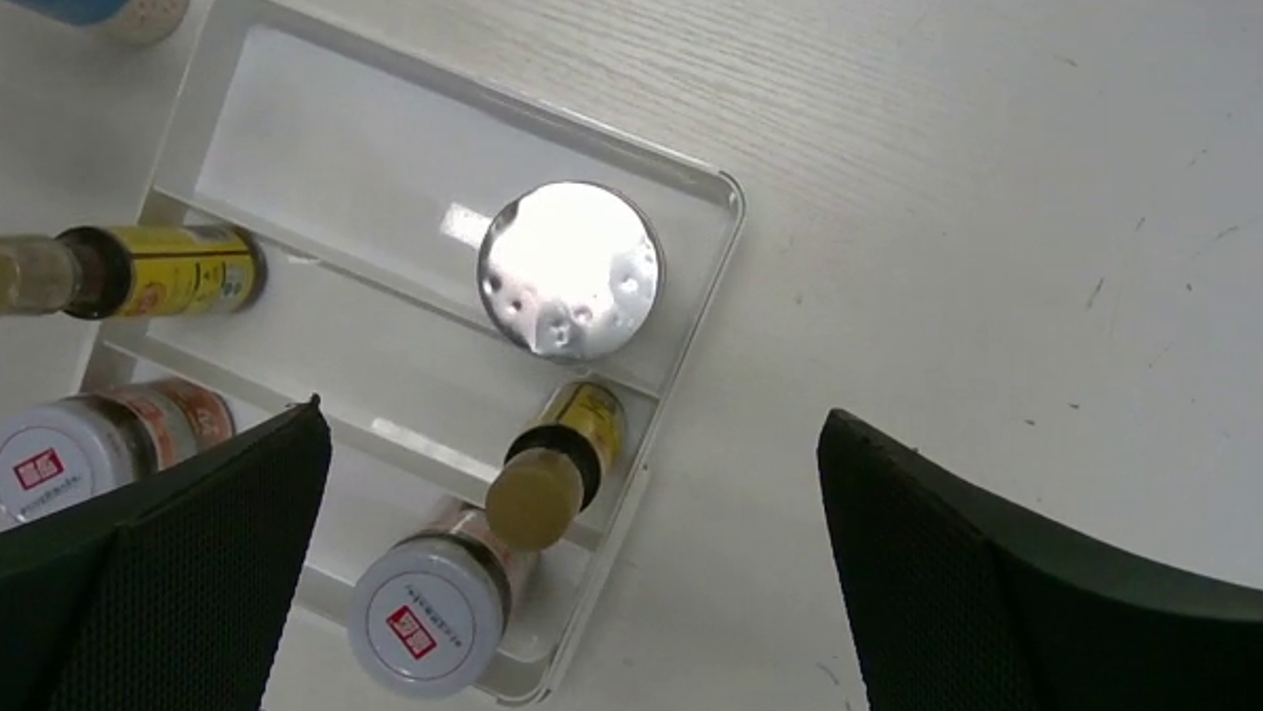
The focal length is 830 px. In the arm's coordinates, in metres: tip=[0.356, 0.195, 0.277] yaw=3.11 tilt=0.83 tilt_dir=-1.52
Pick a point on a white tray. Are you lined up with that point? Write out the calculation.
White tray: pixel (363, 159)
Spot straight below the gripper: (618, 362)
Offset right in the picture: about -0.139 m
Offset up in the picture: about 0.085 m
Picture right, in the arm's axes = (cos(yaw), sin(yaw)) = (cos(3.11), sin(3.11)) = (-1.000, 0.032)
Picture up, in the arm's axes = (-sin(yaw), cos(yaw)) = (-0.032, -1.000)
Move = offset right * picture right + offset up * picture up = -0.139 * (-1.000, 0.032) + 0.085 * (-0.032, -1.000) = (0.136, -0.089) m
Target = tip + move = (0.356, 0.195) + (0.136, -0.089) = (0.492, 0.106) m
Distance to move = sqrt(0.136^2 + (-0.089)^2) = 0.163 m
Lined up (within 0.02 m)? 0.163 >= 0.02, so no
